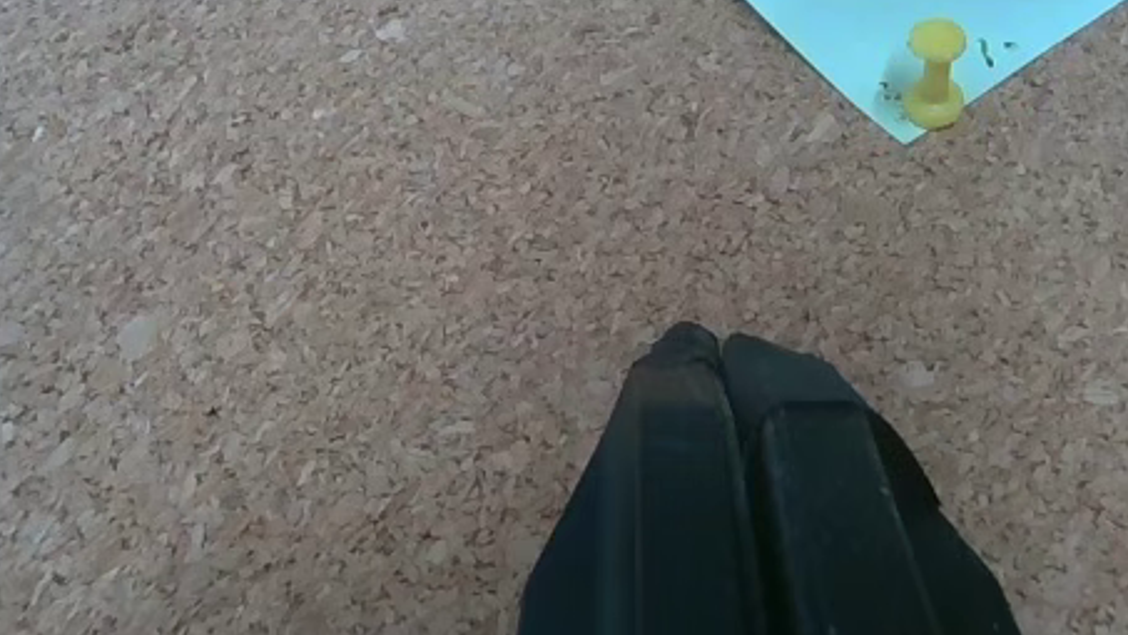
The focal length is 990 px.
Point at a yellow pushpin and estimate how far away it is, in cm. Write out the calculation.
Position in the image: (937, 100)
Edges: (931, 128), (936, 19)
Size in the image = √((936 − 931)² + (128 − 19)²) = 109 px
Real size ≈ 1.4 cm
Depth = focal length × real size / size in the image = 990 × 1.4 / 109 = 12.7 cm
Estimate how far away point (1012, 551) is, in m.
0.096
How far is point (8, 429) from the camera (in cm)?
10.8
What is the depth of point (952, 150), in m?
0.123
